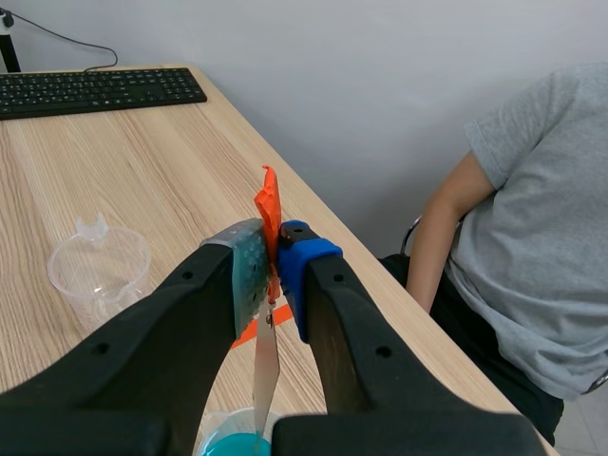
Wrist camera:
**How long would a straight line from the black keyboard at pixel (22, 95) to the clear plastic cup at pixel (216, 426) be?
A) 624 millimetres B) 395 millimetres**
A)

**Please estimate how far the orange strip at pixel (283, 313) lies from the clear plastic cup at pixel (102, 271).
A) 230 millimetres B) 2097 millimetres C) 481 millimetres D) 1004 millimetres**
A)

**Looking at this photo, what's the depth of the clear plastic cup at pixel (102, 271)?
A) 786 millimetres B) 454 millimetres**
B)

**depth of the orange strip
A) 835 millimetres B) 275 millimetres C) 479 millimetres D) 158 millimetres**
C)

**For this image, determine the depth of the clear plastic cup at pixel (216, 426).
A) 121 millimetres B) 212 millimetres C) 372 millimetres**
C)

